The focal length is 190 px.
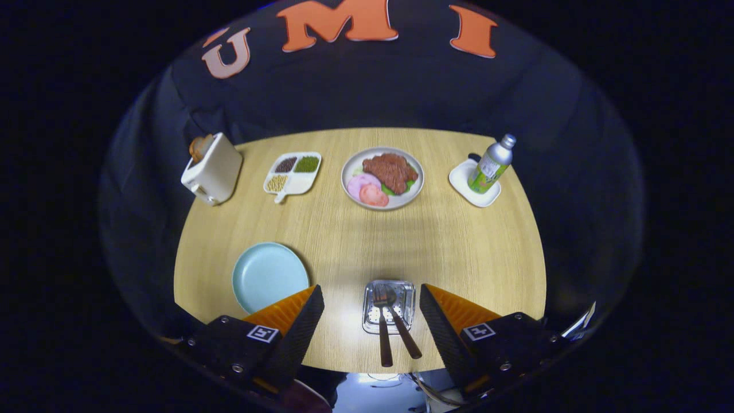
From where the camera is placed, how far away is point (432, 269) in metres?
0.34

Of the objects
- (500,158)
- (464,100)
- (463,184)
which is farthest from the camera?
(464,100)

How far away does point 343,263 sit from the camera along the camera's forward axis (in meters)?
0.36

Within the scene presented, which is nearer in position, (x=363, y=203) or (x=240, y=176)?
(x=363, y=203)

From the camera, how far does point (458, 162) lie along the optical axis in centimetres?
48.5

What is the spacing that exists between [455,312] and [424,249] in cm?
28.1

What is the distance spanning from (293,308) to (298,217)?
0.35 meters

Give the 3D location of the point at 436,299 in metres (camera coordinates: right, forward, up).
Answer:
(0.045, 0.112, -0.068)

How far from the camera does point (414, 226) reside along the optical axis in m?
0.39

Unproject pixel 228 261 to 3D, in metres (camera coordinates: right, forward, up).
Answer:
(-0.367, 0.365, -0.139)

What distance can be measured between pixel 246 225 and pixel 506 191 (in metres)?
0.72

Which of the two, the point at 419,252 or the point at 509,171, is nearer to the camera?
the point at 419,252

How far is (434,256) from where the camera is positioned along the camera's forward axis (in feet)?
1.17

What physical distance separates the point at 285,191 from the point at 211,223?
0.973ft

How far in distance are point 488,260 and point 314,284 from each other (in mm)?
370

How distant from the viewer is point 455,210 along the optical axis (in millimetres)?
407

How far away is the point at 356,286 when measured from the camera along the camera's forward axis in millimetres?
336

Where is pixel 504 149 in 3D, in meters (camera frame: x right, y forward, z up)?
(0.260, 0.280, 0.146)

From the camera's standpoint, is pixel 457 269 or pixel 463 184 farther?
pixel 463 184

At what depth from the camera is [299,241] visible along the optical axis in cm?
38.9

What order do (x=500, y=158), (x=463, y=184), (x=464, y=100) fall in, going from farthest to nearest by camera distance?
(x=464, y=100), (x=463, y=184), (x=500, y=158)

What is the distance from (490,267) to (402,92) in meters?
0.63

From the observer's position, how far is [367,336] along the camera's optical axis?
0.923 ft
